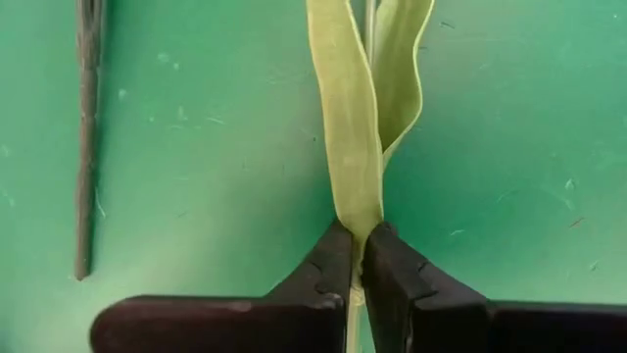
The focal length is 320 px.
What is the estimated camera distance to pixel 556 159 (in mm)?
104

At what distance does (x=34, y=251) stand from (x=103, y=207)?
3.9 cm

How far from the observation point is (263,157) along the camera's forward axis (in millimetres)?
116

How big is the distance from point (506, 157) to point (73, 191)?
16.3cm

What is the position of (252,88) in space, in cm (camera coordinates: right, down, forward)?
(-2.3, -3.3, 11.3)

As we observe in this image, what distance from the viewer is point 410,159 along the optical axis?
4.31 inches

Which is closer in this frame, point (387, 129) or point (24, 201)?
point (387, 129)

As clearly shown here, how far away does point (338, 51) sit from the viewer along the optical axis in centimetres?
9.9

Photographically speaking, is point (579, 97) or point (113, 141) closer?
point (579, 97)

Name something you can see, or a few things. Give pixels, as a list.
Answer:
- pale green leaf [357, 227]

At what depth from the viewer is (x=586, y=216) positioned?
106mm

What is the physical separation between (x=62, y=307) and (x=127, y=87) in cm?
9.8

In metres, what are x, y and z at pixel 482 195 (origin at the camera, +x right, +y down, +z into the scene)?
(0.057, 0.005, 0.109)

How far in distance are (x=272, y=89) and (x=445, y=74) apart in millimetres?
59

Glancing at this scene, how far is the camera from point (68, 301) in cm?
13.3

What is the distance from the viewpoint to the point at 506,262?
11.1 centimetres

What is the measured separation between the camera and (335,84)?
100mm
